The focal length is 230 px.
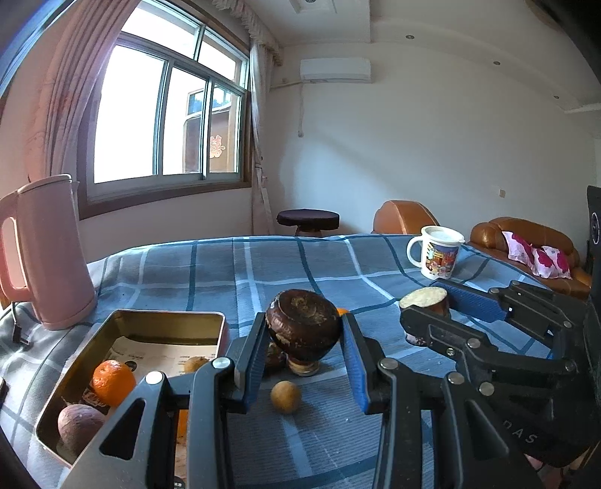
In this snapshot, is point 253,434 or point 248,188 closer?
point 253,434

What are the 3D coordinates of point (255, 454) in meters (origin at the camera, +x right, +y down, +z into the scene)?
(-0.035, 0.144, 0.122)

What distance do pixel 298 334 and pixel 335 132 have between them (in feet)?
8.593

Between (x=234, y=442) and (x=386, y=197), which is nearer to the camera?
(x=234, y=442)

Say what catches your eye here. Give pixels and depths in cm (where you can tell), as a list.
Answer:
- tin tray (124, 320): 20.8 cm
- orange (114, 383)
- gold tin (169, 320): 21.9 cm
- small tan ball (286, 397): 16.1 cm
- round dark brown fruit (302, 324): 10.1 cm
- blue checked cloth (263, 271): 40.2 cm

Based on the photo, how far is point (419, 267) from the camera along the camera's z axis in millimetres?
466

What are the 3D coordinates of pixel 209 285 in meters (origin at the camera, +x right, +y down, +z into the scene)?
(-0.153, 0.043, 0.357)

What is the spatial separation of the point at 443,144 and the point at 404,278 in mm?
2443

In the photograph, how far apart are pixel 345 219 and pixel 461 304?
252.8cm

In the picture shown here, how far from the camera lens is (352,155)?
7.583 feet

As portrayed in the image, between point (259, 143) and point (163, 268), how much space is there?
2.211m

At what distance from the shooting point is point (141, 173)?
43.45 inches

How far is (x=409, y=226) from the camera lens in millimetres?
1269

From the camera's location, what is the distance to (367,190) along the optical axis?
7.868 feet

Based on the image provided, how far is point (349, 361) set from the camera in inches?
3.56

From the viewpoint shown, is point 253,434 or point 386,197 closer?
point 253,434

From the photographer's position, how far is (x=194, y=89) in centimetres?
131.9

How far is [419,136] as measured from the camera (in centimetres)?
203.2
